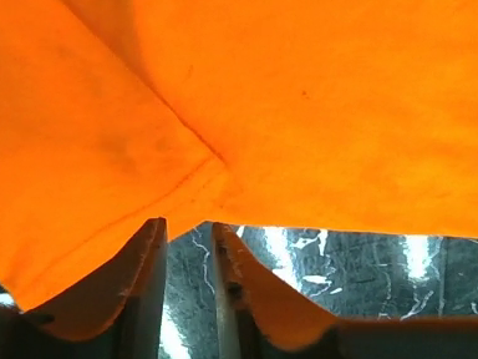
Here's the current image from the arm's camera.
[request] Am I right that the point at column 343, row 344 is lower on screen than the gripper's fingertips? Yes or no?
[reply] Yes.
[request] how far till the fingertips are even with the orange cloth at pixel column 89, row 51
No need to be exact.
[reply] About 0.05 meters, forward only.
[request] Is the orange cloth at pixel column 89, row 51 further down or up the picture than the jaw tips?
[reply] In the picture, the orange cloth at pixel column 89, row 51 appears further up.
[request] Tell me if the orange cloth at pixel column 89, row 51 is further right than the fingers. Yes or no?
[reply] No
